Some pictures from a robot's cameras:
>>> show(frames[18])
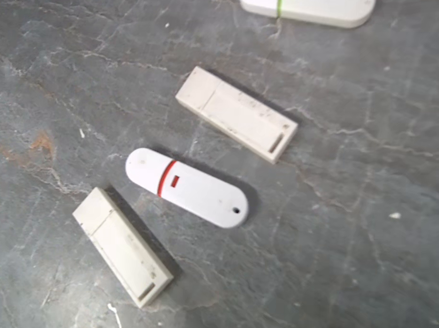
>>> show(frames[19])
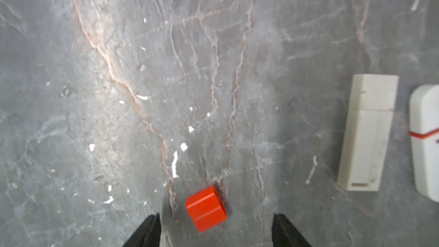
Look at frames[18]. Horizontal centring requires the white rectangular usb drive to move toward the right.
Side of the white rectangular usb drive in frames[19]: right.
